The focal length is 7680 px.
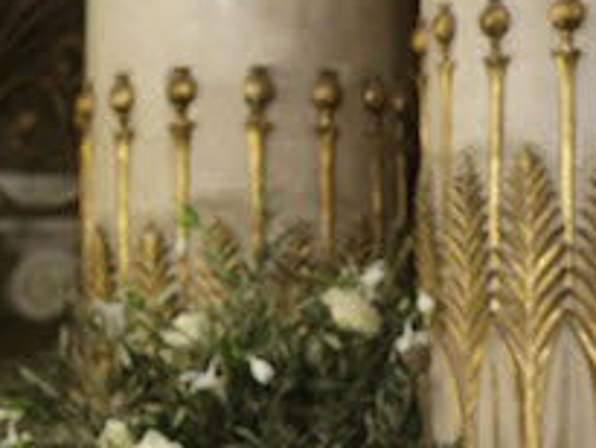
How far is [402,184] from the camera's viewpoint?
17399 millimetres

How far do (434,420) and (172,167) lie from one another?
3.58 ft

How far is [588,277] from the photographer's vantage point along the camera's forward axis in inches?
634

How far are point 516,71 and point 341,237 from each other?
36.4 inches

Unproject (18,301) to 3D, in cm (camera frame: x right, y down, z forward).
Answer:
(-88, 24, 2422)

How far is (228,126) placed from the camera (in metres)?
17.2

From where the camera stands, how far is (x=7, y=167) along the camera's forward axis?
74.8 feet

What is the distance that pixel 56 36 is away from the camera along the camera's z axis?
22.6m

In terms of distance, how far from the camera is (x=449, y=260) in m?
16.4

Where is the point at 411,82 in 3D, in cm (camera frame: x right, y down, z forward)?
(26, -32, 1767)

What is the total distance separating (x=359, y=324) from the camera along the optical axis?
16.2m

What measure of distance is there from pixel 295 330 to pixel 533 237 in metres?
0.54

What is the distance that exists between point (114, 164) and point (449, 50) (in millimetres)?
1161

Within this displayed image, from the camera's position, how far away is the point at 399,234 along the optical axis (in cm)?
1740

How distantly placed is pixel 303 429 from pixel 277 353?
18cm

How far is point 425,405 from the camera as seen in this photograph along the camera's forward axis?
1653 cm

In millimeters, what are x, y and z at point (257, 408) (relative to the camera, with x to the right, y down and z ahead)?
(-85, 386, 16059)

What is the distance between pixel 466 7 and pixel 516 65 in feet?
0.74
